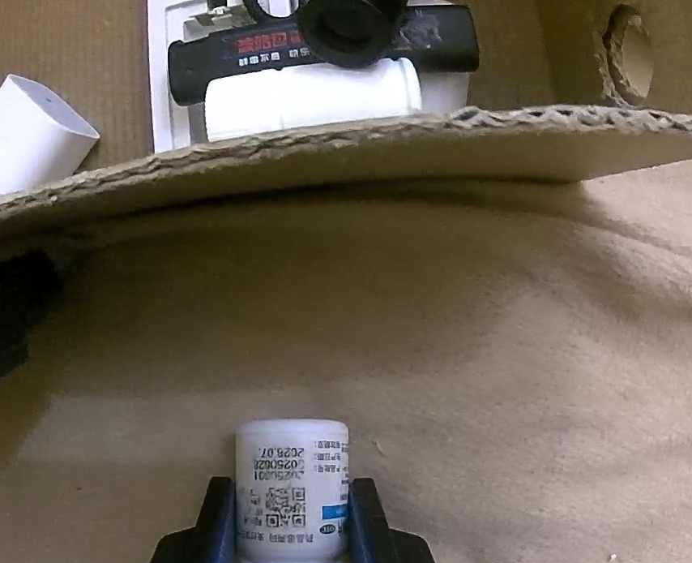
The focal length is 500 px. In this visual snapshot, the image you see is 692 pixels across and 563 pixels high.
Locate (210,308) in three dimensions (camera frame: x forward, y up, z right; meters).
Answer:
(0.134, -0.007, -0.037)

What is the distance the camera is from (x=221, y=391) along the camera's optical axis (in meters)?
0.13

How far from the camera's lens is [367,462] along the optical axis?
0.12 meters

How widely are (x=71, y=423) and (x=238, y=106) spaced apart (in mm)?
102

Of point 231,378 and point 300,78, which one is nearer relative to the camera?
point 300,78

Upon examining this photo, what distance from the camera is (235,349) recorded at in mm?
129

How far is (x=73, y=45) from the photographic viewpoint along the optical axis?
0.15 m

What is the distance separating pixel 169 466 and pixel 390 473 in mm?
59

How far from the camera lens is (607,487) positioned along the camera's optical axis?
0.351 ft

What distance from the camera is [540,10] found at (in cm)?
13.4

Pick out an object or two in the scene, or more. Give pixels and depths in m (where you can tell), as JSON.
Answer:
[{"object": "open cardboard box", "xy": [379, 147]}, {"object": "beige cloth", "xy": [582, 414], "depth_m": 0.114}, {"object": "small white pill bottle", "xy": [292, 504], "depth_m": 0.096}]

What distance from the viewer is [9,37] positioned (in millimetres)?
156

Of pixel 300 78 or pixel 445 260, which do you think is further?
pixel 445 260

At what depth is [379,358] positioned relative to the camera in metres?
0.12

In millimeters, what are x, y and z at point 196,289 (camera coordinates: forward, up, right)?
(136, -2, -42)

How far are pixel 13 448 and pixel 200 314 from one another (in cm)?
7.8

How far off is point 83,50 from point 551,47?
158 mm
